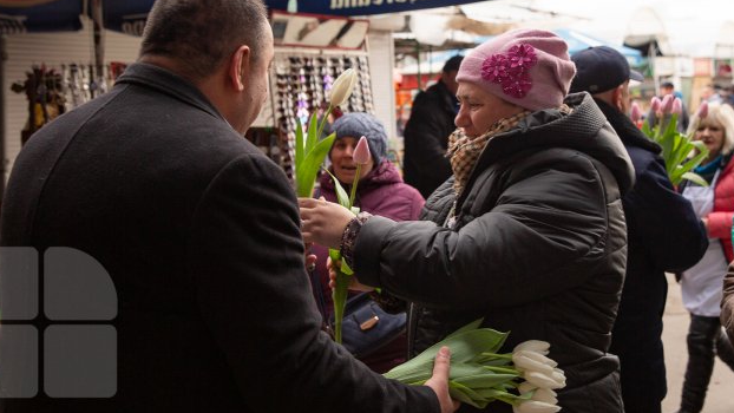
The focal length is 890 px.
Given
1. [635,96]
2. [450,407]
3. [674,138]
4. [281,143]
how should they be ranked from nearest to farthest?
[450,407] → [674,138] → [281,143] → [635,96]

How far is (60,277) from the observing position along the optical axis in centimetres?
164

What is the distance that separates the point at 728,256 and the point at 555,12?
7180 mm

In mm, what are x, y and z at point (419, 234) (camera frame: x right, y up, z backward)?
(128, -68, -2175)

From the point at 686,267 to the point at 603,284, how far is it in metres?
1.38

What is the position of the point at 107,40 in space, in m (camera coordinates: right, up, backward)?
(-2.64, 1.69, -9.04)

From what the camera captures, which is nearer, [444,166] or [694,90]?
[444,166]

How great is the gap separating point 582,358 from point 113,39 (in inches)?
310

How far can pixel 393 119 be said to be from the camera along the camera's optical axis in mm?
11939

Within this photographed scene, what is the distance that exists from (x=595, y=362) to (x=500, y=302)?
35cm

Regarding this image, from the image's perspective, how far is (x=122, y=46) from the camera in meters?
9.25

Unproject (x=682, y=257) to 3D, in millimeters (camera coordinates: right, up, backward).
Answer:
(1197, -195, -3403)

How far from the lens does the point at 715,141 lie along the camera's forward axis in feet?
18.0

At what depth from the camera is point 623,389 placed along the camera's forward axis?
3.54 meters

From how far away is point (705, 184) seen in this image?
4.51m

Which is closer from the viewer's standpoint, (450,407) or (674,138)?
(450,407)

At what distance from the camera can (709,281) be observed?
5402mm

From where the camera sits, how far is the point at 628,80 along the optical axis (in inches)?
142

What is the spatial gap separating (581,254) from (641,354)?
4.99ft

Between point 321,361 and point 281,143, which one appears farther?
point 281,143

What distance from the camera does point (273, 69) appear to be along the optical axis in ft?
19.6

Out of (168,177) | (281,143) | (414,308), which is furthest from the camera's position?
(281,143)

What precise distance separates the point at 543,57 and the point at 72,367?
139 cm
